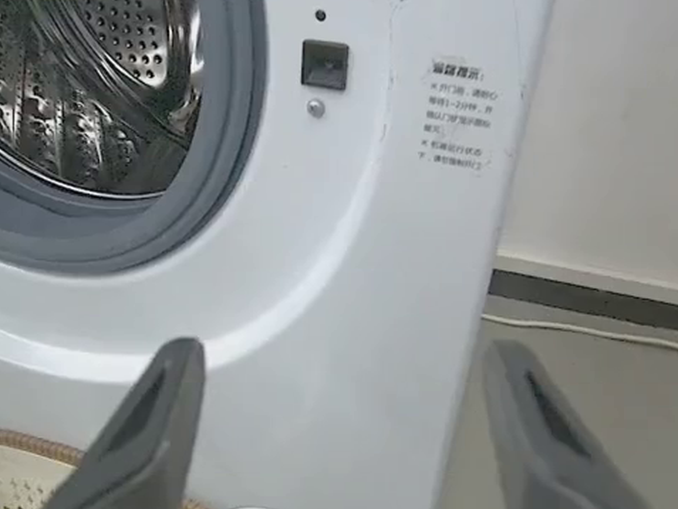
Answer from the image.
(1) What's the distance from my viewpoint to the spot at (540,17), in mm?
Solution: 288 millimetres
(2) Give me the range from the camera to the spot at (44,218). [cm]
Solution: 50.1 centimetres
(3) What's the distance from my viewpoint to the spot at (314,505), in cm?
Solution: 49.2 centimetres
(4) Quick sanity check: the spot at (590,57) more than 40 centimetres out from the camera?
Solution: Yes
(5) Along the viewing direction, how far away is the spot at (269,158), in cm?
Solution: 37.8 centimetres
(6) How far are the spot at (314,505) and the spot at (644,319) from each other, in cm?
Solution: 61.9 centimetres
